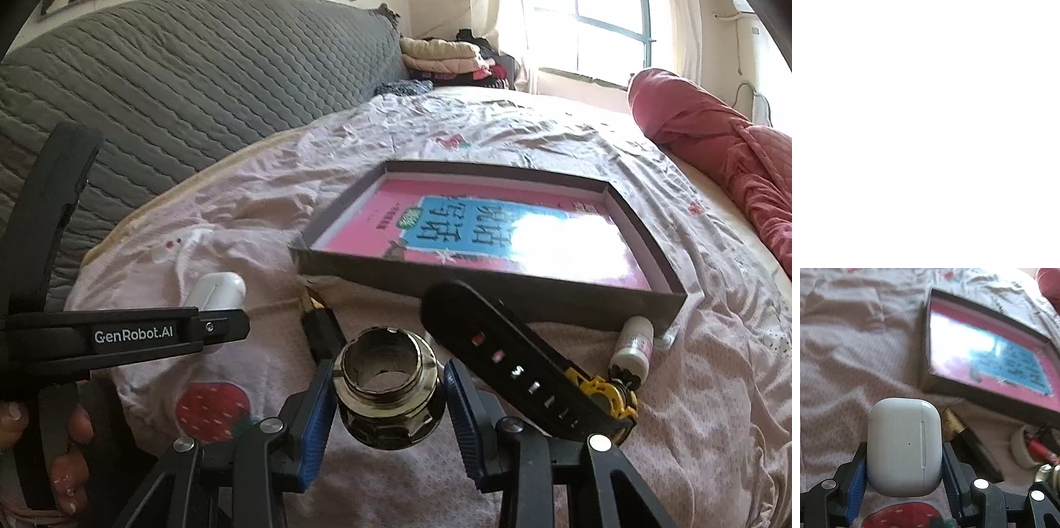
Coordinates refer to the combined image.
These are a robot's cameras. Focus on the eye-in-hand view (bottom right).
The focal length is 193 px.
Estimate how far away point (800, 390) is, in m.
0.16
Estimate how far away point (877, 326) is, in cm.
24.9
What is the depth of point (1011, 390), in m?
0.23
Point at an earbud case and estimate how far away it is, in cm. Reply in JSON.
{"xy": [904, 445], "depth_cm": 10.0}
